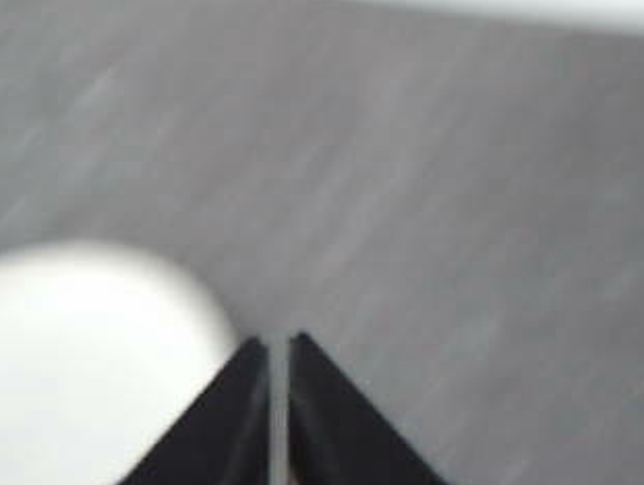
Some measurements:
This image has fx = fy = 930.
1. What is the distance between the camera and point (x=324, y=38)?
A. 30 in B. 65 in C. 44 in
A
2. I want to know how far point (x=543, y=50) is from the camera.
A. 28 in B. 14 in C. 56 in
A
3. Who's farther from the camera here, point (x=100, y=311) or point (x=473, y=108)?
A. point (x=100, y=311) B. point (x=473, y=108)
B
4. Nearer to camera: point (x=214, y=330), or point (x=230, y=117)?
A. point (x=214, y=330) B. point (x=230, y=117)
A
5. Depth to point (x=90, y=264), please.
A. 12 in B. 21 in
B
